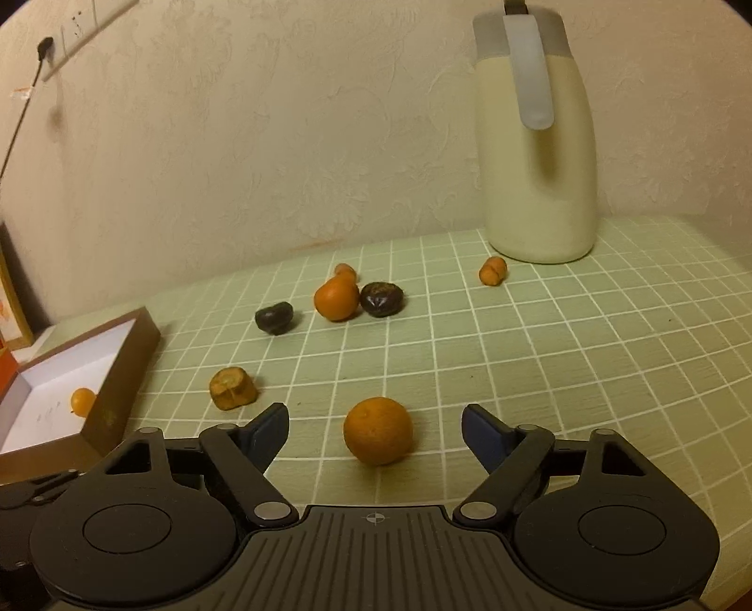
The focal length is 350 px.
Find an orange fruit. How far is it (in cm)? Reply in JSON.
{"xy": [377, 429], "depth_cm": 18.2}
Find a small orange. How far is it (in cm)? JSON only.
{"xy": [82, 399], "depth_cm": 26.5}
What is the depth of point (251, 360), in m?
0.305
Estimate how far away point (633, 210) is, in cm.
39.3
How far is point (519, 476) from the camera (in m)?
0.067
